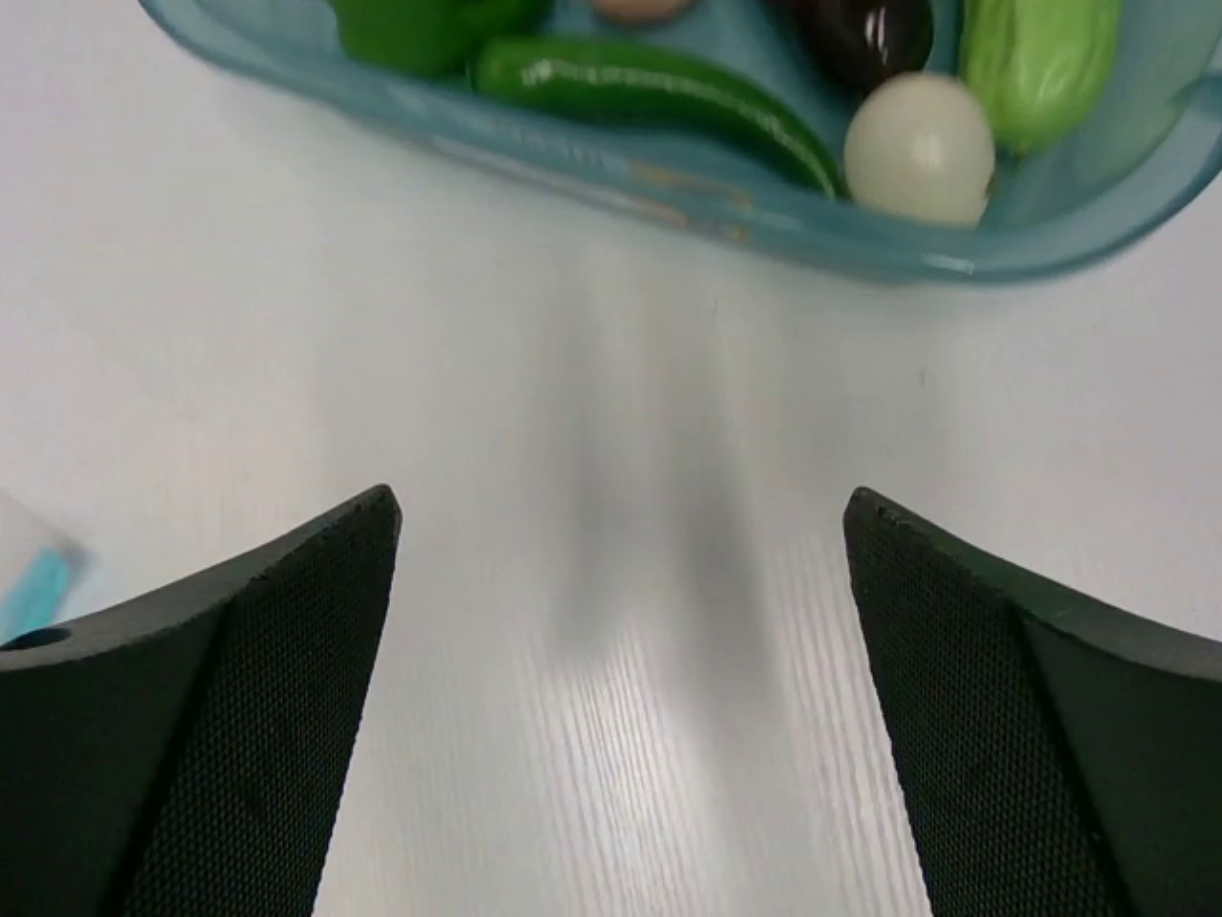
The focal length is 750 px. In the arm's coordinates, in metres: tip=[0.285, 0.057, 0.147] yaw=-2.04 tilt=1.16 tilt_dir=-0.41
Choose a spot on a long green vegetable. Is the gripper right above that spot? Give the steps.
Long green vegetable: pixel (652, 86)
Spot straight below the gripper: (670, 604)
Gap right in the picture ~ 0.000 m
Gap up in the picture ~ 0.190 m
Picture right, in the arm's axes = (cos(yaw), sin(yaw)) = (cos(-2.04), sin(-2.04)) = (-0.452, -0.892)
Picture up, in the arm's axes = (-sin(yaw), cos(yaw)) = (0.892, -0.452)
Move = gap right * picture right + gap up * picture up = 0.000 * (-0.452, -0.892) + 0.190 * (0.892, -0.452) = (0.169, -0.086) m
Goal = tip + move = (0.285, 0.057) + (0.169, -0.086) = (0.454, -0.029) m
Distance to move = sqrt(0.169**2 + (-0.086)**2) = 0.190 m
Lined up (within 0.02 m)? 0.190 >= 0.02, so no
